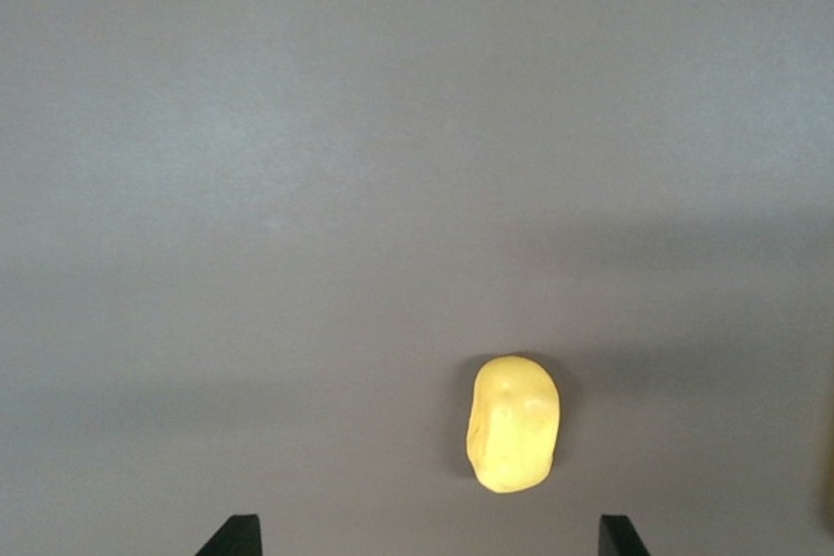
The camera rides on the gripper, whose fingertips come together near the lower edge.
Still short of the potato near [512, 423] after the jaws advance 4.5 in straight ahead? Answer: yes
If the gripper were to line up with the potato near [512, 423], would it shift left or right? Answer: right
